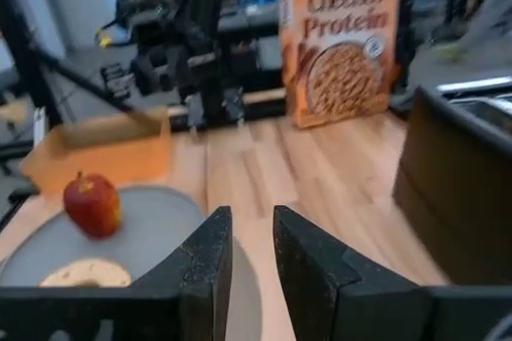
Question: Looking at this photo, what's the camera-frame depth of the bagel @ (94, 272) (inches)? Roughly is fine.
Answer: 15 in

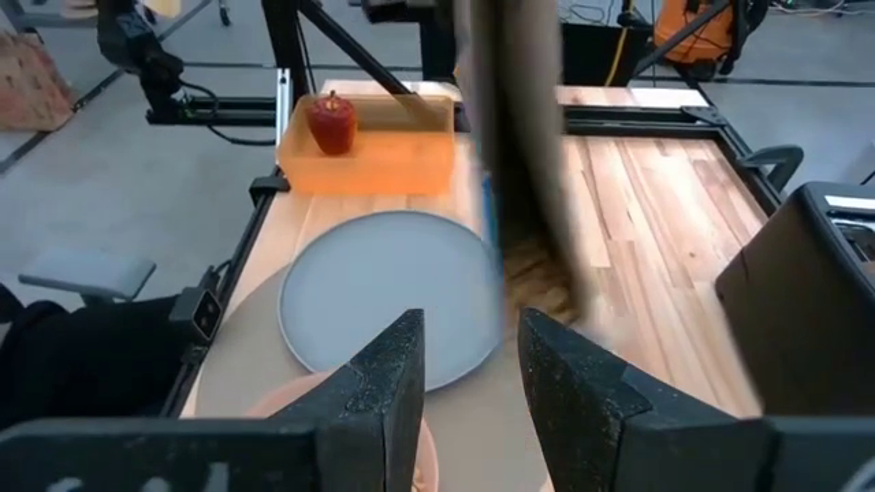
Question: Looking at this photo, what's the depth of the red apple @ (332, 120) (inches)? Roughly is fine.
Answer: 27 in

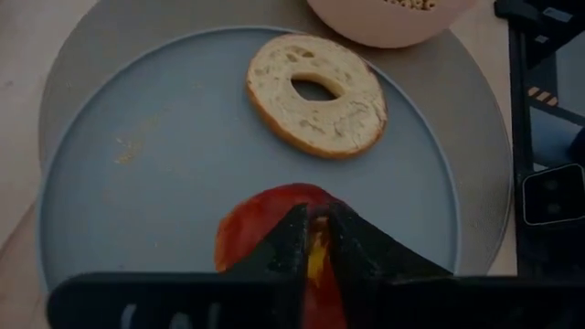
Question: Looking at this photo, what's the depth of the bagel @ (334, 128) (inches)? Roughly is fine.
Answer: 8 in

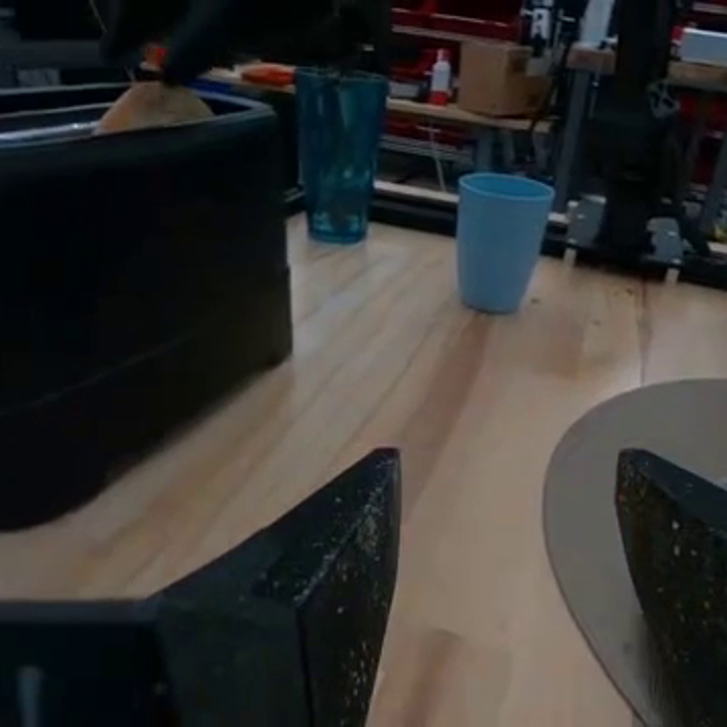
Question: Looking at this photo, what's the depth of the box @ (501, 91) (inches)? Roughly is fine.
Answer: 92 in

